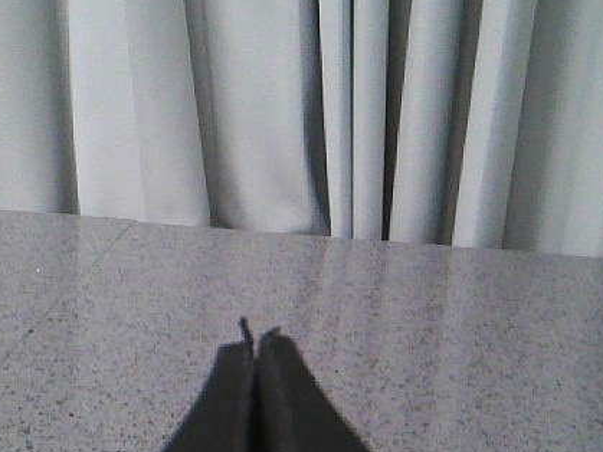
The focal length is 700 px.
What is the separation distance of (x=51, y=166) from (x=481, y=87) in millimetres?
417

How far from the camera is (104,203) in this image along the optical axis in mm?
689

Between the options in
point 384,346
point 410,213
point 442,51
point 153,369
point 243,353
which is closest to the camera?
point 243,353

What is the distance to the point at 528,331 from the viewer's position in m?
0.501

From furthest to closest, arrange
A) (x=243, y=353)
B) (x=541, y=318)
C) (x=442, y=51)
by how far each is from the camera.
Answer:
(x=442, y=51)
(x=541, y=318)
(x=243, y=353)

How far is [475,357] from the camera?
18.09 inches

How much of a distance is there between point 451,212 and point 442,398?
0.309 meters

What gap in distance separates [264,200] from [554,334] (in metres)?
0.313

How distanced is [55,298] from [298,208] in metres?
0.282

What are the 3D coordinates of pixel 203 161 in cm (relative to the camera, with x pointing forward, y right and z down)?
(68.9, -9.7, -6.3)

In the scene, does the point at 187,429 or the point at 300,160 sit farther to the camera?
the point at 300,160

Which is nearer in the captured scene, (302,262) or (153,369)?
(153,369)

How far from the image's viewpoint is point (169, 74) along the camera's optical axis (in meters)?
0.642

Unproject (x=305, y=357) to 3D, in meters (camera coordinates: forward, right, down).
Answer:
(0.443, 0.002, 0.082)

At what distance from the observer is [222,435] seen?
0.276 feet

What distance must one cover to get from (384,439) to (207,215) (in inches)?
14.91

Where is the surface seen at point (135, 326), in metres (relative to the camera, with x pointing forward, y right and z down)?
(0.471, -0.111, 0.067)

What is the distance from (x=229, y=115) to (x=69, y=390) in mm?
358

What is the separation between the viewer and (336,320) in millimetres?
498

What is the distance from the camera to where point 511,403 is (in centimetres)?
40.9

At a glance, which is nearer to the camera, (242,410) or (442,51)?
(242,410)

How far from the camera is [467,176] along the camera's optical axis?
66.5 centimetres

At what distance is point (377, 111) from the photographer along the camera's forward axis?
2.140 feet
